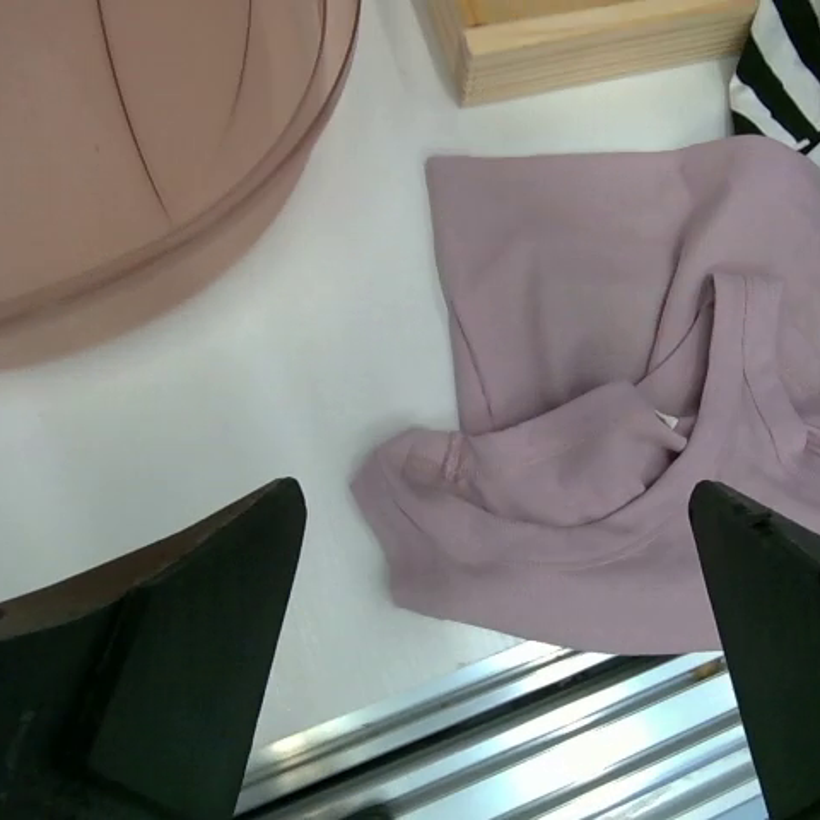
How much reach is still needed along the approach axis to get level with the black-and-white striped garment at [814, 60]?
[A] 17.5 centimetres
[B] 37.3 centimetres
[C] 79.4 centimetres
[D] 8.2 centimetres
B
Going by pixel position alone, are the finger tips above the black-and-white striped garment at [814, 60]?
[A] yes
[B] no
B
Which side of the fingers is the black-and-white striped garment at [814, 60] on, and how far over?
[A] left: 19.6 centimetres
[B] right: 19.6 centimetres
B
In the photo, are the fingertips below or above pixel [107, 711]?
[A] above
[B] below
A
